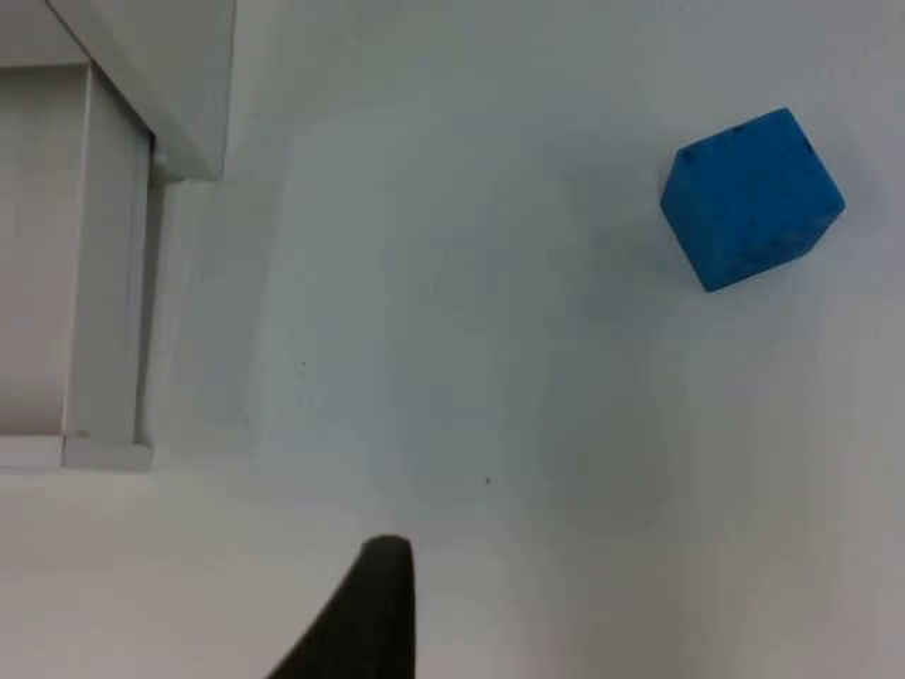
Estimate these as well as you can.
Input: Would the blue block at (751, 198) go between two walls 2.9 centimeters apart?
Output: Nope.
